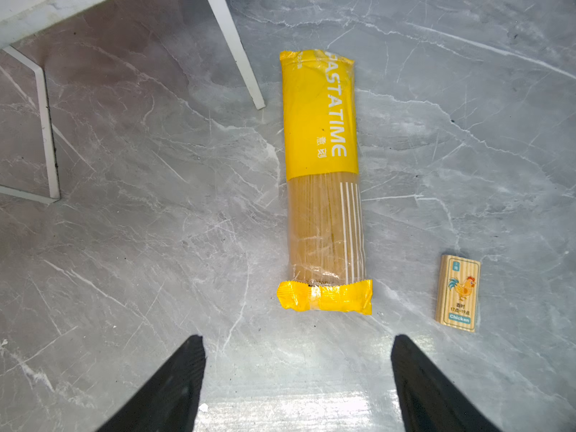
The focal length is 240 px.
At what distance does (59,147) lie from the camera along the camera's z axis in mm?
342

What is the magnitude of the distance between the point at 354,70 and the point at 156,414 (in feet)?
1.053

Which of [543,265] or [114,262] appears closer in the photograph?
[543,265]

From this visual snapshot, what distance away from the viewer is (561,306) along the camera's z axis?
21.2 centimetres

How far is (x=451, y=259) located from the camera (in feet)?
0.730

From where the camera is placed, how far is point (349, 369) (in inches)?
9.26

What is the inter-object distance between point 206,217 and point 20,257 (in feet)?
0.789

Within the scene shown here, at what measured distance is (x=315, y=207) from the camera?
23.4cm

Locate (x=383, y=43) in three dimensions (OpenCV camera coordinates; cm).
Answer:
(12.0, -20.2, 29.0)

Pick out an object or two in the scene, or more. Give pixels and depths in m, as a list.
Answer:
- shelf leg (241, 56): 0.225 m
- bright yellow pack (322, 168): 0.241 m
- small wooden chicken card (458, 293): 0.216 m

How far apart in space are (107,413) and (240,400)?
0.143 metres

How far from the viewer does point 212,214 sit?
0.288 m

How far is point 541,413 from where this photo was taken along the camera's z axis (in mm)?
202

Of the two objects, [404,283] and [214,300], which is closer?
[404,283]

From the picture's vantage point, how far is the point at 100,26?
371 mm

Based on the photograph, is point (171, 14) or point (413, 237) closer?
point (413, 237)

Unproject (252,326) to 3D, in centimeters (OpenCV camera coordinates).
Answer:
(-3.6, 10.7, 25.8)

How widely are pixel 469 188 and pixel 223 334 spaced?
29.6cm
